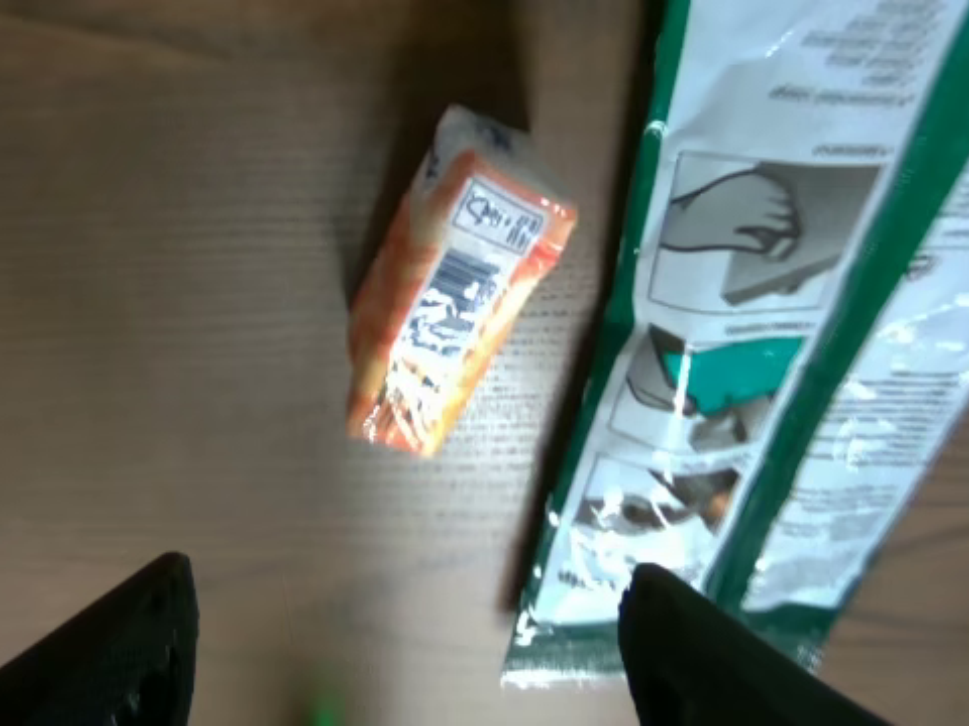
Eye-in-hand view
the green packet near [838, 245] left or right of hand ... right
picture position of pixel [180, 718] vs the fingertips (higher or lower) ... lower
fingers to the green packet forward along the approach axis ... 9.2 cm
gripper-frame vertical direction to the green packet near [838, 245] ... up
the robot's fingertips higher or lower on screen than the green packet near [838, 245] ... lower
